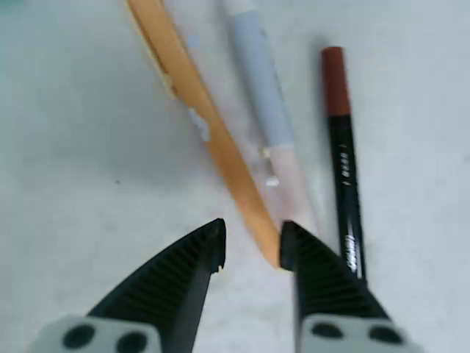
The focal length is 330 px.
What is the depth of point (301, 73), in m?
0.145
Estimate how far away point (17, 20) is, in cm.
12.3
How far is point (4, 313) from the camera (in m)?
0.148
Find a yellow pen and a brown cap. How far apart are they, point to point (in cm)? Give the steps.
Yellow pen: at (160, 36), depth: about 12.8 cm
Brown cap: at (336, 101), depth: about 14.0 cm
Difference in the image plane: about 7.5 cm
Depth difference = 14.0 - 12.8 = 1.2 cm
Straight-line distance = sqrt(difference in the image plane^2 + depth difference^2) = sqrt(7.5^2 + 1.2^2) = 7.6 cm
